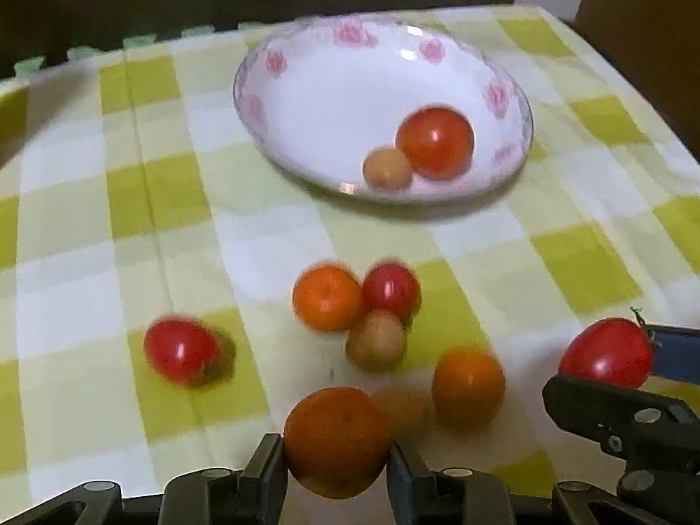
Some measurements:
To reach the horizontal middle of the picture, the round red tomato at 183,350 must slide right.
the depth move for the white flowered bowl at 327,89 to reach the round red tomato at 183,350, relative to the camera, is closer
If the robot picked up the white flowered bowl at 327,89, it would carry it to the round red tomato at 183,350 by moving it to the left in the frame.
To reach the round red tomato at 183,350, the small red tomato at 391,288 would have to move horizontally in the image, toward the left.
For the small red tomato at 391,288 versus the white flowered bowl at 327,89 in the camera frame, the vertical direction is down.
